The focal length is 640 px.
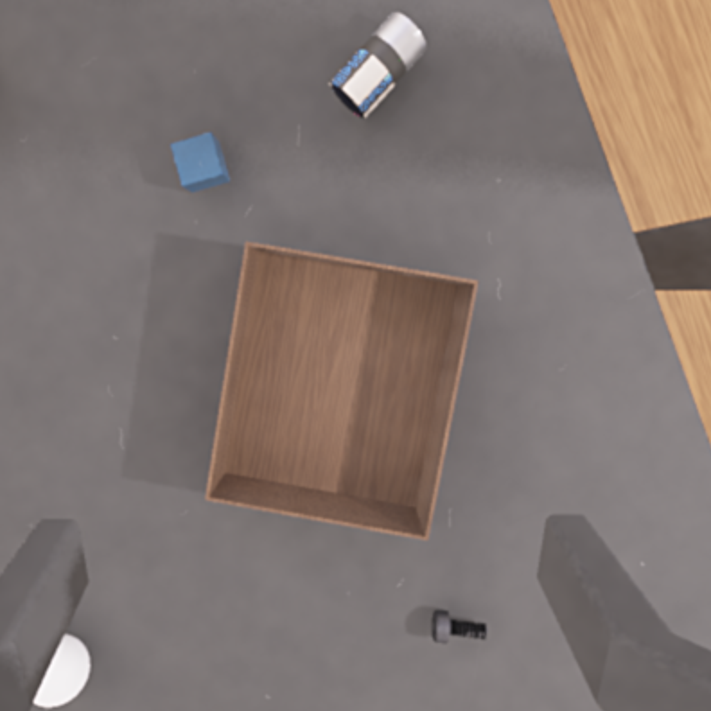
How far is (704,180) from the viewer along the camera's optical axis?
4.374 feet

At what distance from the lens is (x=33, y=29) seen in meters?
0.441

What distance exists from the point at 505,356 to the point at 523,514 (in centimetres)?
11.9

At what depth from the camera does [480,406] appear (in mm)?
474

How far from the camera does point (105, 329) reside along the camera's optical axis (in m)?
0.463

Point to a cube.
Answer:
[200,162]

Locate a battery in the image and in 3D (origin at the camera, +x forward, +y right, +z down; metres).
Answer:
(379, 65), at (0.417, 0.015, -0.190)

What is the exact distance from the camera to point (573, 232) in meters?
0.463

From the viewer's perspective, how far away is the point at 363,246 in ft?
1.513

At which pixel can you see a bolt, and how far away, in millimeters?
[455, 627], 474 millimeters

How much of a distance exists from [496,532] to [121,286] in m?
0.333

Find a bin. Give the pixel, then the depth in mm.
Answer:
(340,390), 468 mm

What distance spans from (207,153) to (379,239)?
0.134 meters

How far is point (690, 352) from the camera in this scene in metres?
1.367

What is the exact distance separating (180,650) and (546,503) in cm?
30.2

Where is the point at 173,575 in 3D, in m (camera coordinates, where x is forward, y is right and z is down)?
(0.483, -0.141, 0.169)

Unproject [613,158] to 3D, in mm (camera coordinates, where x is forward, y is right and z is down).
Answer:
(1325, 519, -399)

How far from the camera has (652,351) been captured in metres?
0.473
